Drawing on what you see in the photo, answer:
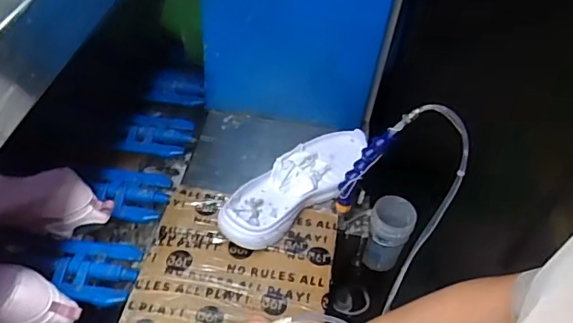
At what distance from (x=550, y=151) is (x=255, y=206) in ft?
2.813

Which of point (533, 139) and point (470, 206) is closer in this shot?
point (533, 139)

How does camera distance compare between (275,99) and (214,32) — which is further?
(275,99)

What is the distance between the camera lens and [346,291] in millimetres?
1164

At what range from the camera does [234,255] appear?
67.8 cm

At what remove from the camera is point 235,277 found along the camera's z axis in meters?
0.654

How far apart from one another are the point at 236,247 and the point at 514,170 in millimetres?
895

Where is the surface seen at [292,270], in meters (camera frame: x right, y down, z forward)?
(0.008, 0.146, 0.672)

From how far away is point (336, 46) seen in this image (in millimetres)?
866

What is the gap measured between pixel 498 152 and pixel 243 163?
72.8cm

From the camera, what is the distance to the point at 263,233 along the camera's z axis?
2.232 feet

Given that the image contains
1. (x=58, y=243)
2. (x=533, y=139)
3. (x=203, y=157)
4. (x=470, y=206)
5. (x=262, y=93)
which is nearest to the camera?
(x=58, y=243)

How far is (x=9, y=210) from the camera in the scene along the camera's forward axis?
69.2 centimetres

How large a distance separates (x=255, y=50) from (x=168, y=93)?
0.216 metres

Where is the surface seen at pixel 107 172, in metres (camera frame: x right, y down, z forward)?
(-0.289, 0.018, 0.803)

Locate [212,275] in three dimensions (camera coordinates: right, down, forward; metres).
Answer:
(-0.097, 0.149, 0.652)

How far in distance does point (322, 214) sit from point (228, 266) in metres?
0.168

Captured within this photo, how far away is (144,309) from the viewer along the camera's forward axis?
0.616 metres

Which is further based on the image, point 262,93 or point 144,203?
point 262,93

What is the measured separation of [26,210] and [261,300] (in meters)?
0.348

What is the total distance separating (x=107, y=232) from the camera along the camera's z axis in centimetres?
84.0

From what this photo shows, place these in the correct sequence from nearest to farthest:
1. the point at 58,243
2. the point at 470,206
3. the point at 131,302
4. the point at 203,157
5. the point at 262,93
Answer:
the point at 131,302, the point at 58,243, the point at 203,157, the point at 262,93, the point at 470,206

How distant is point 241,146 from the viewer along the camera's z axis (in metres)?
0.830
